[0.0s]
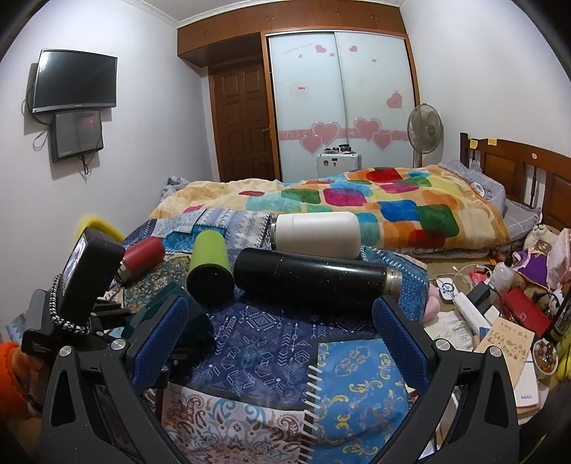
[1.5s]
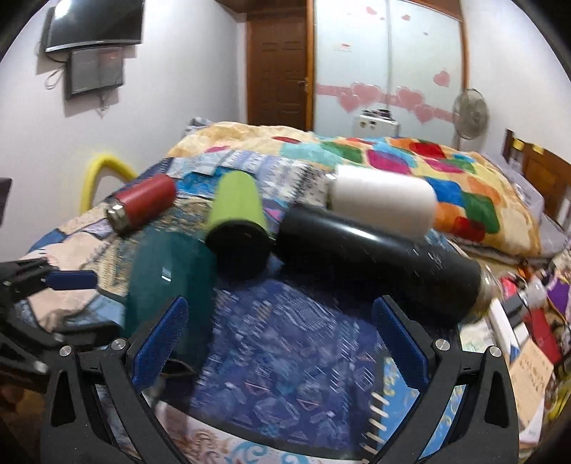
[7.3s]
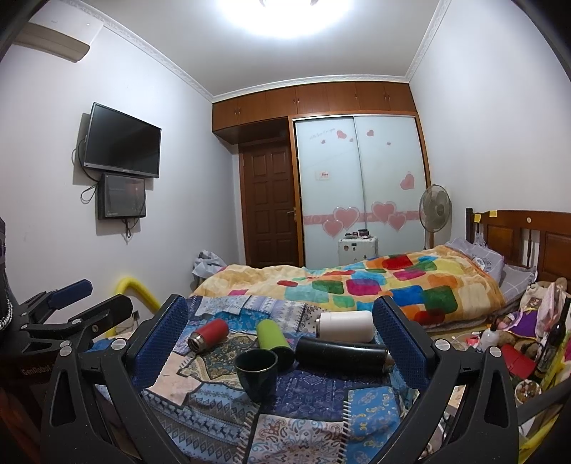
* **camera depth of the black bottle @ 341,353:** 37cm
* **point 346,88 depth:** 212cm
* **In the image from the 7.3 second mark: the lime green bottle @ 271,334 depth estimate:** 47cm
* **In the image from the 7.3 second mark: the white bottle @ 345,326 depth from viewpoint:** 47cm
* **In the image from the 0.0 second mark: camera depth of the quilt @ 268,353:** 21cm
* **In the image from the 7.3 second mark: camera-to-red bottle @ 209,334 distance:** 50cm
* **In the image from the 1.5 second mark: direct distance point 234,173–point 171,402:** 29cm
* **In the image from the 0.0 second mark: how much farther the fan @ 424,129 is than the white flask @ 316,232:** 99cm
